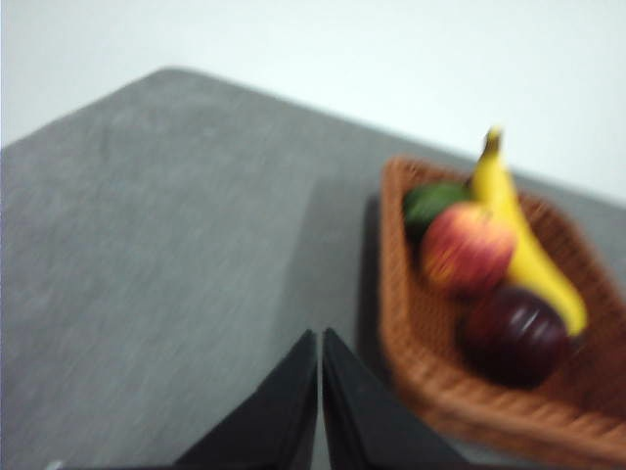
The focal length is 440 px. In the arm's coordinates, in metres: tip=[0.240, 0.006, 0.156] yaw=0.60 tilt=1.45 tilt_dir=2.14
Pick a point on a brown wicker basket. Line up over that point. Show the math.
Brown wicker basket: at (430, 387)
Where the gripper would land: below the image
Error right in the image ~ 0.074 m
Error up in the image ~ 0.063 m
Image right, in the arm's axes = (cos(yaw), sin(yaw)) = (cos(0.60), sin(0.60)) = (0.825, 0.565)
Image up, in the arm's axes = (-sin(yaw), cos(yaw)) = (-0.565, 0.825)
Move = error right * image right + error up * image up = 0.074 * (0.825, 0.565) + 0.063 * (-0.565, 0.825) = (0.025, 0.094) m
Goal = tip + move = (0.240, 0.006) + (0.025, 0.094) = (0.265, 0.100) m
Length of the move = sqrt(0.025**2 + 0.094**2) = 0.097 m
Lined up before the move (within 0.02 m)? 0.097 >= 0.02, so no
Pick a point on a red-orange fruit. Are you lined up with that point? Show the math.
Red-orange fruit: at (467, 250)
Where the gripper would land: below the image
Error right in the image ~ 0.126 m
Error up in the image ~ 0.193 m
Image right, in the arm's axes = (cos(yaw), sin(yaw)) = (cos(0.60), sin(0.60)) = (0.825, 0.565)
Image up, in the arm's axes = (-sin(yaw), cos(yaw)) = (-0.565, 0.825)
Move = error right * image right + error up * image up = 0.126 * (0.825, 0.565) + 0.193 * (-0.565, 0.825) = (-0.005, 0.230) m
Goal = tip + move = (0.240, 0.006) + (-0.005, 0.230) = (0.235, 0.236) m
Length of the move = sqrt((-0.005)**2 + 0.230**2) = 0.230 m
Lined up (within 0.02 m)? 0.230 >= 0.02, so no
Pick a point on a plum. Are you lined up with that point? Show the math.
Plum: at (515, 336)
Where the gripper would land: below the image
Error right in the image ~ 0.136 m
Error up in the image ~ 0.113 m
Image right, in the arm's axes = (cos(yaw), sin(yaw)) = (cos(0.60), sin(0.60)) = (0.825, 0.565)
Image up, in the arm's axes = (-sin(yaw), cos(yaw)) = (-0.565, 0.825)
Move = error right * image right + error up * image up = 0.136 * (0.825, 0.565) + 0.113 * (-0.565, 0.825) = (0.048, 0.170) m
Goal = tip + move = (0.240, 0.006) + (0.048, 0.170) = (0.288, 0.176) m
Length of the move = sqrt(0.048**2 + 0.170**2) = 0.177 m
Lined up (within 0.02 m)? 0.177 >= 0.02, so no
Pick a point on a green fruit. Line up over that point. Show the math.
Green fruit: at (432, 203)
Where the gripper would land: below the image
Error right in the image ~ 0.117 m
Error up in the image ~ 0.274 m
Image right, in the arm's axes = (cos(yaw), sin(yaw)) = (cos(0.60), sin(0.60)) = (0.825, 0.565)
Image up, in the arm's axes = (-sin(yaw), cos(yaw)) = (-0.565, 0.825)
Move = error right * image right + error up * image up = 0.117 * (0.825, 0.565) + 0.274 * (-0.565, 0.825) = (-0.058, 0.292) m
Goal = tip + move = (0.240, 0.006) + (-0.058, 0.292) = (0.182, 0.298) m
Length of the move = sqrt((-0.058)**2 + 0.292**2) = 0.298 m
Lined up before the move (within 0.02 m)? 0.298 >= 0.02, so no
